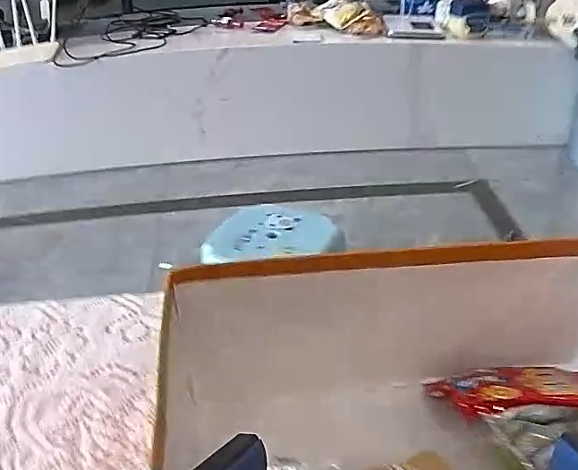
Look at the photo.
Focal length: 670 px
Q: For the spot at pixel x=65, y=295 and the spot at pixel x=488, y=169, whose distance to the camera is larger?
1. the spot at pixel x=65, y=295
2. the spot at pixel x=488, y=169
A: 2
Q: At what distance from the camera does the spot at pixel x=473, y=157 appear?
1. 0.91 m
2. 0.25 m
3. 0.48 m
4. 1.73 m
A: 4
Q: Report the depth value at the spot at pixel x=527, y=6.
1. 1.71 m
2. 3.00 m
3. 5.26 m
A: 1
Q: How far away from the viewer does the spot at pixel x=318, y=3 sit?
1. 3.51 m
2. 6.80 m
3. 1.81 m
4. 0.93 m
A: 3
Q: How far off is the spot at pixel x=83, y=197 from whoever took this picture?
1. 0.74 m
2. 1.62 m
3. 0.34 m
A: 2
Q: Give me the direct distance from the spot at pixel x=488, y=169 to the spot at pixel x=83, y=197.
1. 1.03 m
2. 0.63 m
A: 1
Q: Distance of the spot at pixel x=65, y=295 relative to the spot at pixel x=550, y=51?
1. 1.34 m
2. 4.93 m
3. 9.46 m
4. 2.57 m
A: 1
